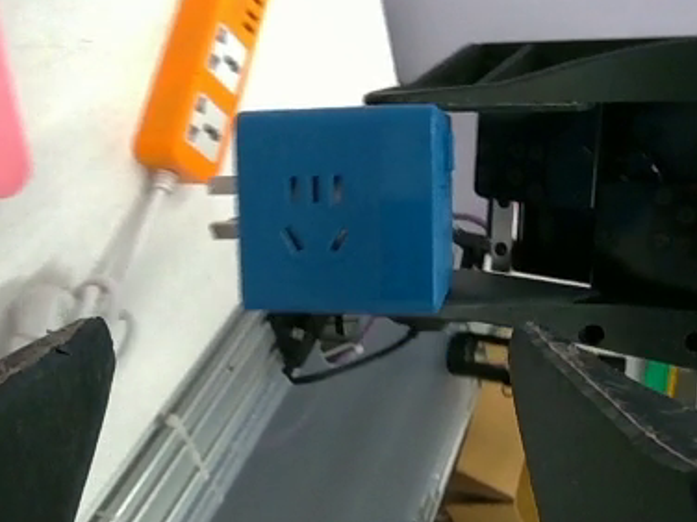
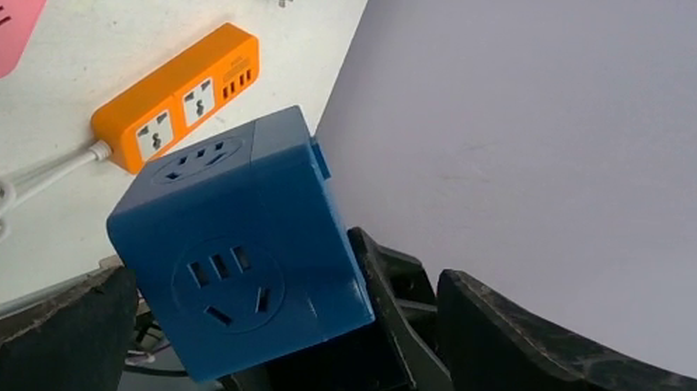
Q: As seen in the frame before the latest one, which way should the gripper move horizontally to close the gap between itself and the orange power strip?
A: Left
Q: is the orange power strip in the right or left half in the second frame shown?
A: Left
